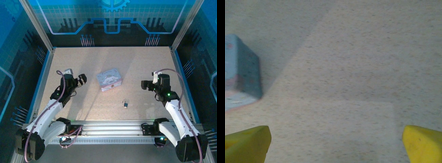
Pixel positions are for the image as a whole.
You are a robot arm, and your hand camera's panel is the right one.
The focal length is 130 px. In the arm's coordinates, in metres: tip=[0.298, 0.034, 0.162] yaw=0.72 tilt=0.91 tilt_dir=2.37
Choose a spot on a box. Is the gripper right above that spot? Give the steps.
Box: pixel (240, 80)
Going straight down, the gripper lands at: (345, 140)
Error right in the picture ≈ -0.174 m
Error up in the picture ≈ 0.094 m
Picture right, in the arm's axes = (cos(yaw), sin(yaw)) = (cos(0.72), sin(0.72)) = (0.752, 0.659)
Picture up, in the arm's axes = (-sin(yaw), cos(yaw)) = (-0.659, 0.752)
Move = error right × picture right + error up × picture up = -0.174 × (0.752, 0.659) + 0.094 × (-0.659, 0.752) = (-0.193, -0.044) m
Goal = tip + move = (0.298, 0.034) + (-0.193, -0.044) = (0.105, -0.010) m
Length of the move = √((-0.193)² + (-0.044)²) = 0.198 m
Lined up (within 0.02 m)? 0.198 ≥ 0.02, so no
